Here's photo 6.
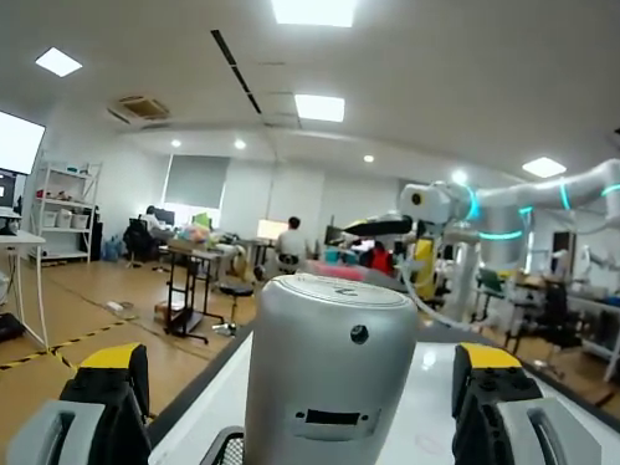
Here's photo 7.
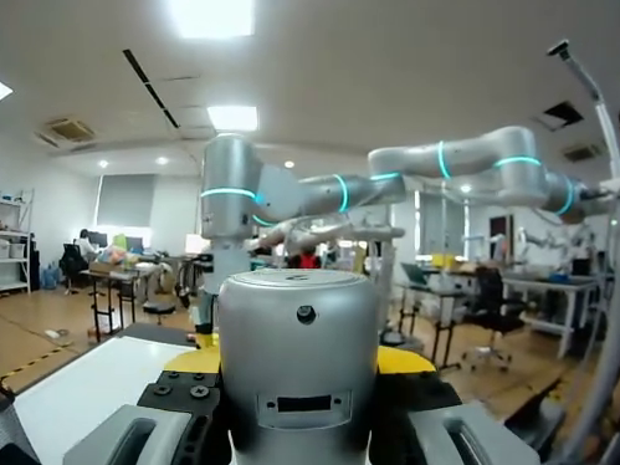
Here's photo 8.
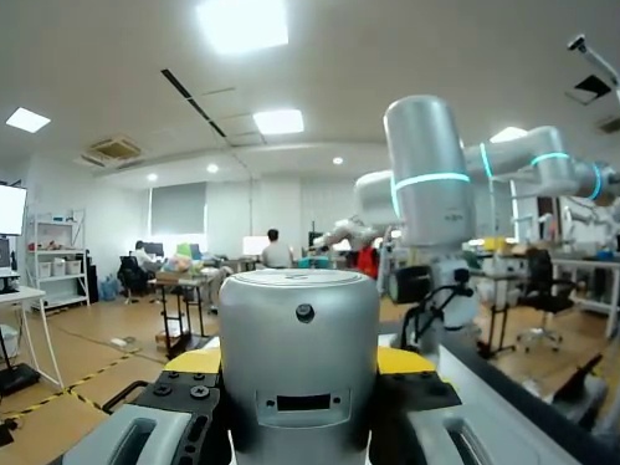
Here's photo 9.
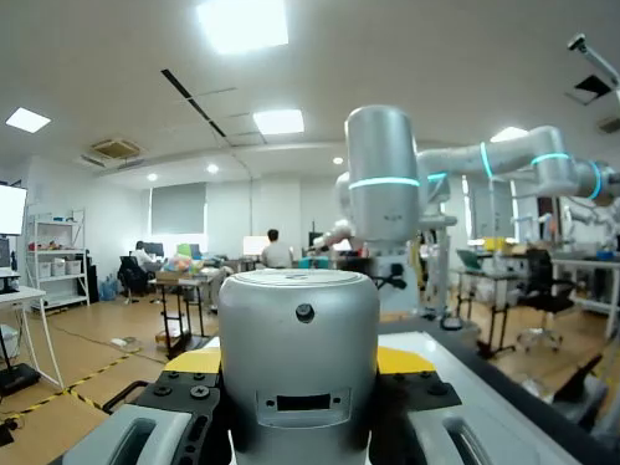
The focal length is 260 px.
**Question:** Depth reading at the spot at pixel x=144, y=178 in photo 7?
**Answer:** about 14.6 ft

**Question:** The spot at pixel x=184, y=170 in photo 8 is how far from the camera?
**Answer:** about 14.8 ft

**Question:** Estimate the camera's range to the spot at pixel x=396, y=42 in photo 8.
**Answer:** about 5.6 ft

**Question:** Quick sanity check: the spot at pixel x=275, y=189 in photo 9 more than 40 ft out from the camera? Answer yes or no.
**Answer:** no

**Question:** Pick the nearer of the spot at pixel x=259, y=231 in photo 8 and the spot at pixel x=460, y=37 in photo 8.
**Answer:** the spot at pixel x=460, y=37 in photo 8

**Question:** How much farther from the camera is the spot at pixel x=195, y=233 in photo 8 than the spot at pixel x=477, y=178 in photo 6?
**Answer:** 2.6 ft

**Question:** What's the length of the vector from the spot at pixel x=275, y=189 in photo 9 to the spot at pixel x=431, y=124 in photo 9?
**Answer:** about 10.4 ft

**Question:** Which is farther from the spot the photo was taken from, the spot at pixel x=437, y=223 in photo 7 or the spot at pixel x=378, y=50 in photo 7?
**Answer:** the spot at pixel x=437, y=223 in photo 7

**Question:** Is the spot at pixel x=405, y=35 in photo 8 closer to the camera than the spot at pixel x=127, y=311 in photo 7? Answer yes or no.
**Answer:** yes

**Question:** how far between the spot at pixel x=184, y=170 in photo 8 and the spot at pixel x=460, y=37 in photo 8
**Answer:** about 15.6 ft

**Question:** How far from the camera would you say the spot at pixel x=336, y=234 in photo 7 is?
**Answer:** about 5.1 ft

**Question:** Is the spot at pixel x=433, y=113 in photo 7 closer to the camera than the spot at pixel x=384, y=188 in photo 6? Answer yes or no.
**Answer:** yes

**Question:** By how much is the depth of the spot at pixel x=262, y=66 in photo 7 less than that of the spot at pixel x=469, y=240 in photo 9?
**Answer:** 8.3 ft

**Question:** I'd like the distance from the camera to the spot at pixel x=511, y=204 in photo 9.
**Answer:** about 13.4 ft

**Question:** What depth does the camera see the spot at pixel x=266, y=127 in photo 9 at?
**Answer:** about 10.9 ft

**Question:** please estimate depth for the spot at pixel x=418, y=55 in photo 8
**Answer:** about 6.0 ft

